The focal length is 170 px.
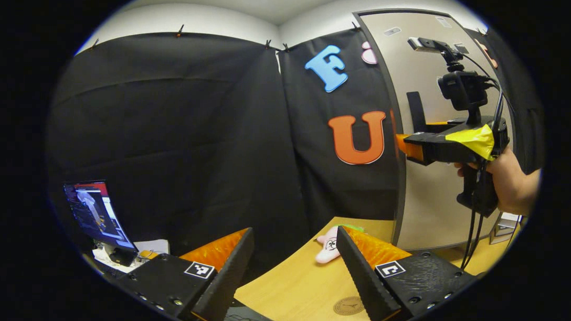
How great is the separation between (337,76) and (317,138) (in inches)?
17.09

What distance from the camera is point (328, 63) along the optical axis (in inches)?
32.82

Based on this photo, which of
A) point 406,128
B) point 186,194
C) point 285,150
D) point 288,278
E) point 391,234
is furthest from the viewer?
point 285,150

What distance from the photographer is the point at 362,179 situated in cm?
80.5

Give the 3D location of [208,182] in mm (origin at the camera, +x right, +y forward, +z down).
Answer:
(-383, 761, 126)

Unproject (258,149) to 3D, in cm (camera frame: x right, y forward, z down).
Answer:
(-14.6, 91.0, -6.6)

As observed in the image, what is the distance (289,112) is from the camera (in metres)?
1.019

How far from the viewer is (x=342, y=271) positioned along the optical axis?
0.447 meters

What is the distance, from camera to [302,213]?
3.459 feet

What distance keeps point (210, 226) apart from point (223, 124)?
60.5 cm

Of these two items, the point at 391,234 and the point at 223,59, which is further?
the point at 223,59

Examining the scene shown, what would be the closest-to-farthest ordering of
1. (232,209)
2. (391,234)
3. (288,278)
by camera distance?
(288,278)
(391,234)
(232,209)

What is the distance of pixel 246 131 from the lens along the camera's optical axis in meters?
0.871

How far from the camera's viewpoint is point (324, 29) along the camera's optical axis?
32.07 inches

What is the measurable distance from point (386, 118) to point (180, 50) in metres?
1.178

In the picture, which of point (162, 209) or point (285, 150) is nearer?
point (162, 209)

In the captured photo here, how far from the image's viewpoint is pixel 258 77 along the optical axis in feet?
2.968

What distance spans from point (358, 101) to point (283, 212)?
2.780ft

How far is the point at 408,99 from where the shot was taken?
0.272 metres

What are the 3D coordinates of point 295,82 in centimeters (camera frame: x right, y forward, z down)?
(5.8, 97.5, -57.5)

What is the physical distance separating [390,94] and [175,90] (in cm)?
87.4

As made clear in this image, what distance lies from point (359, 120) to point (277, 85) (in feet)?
1.865
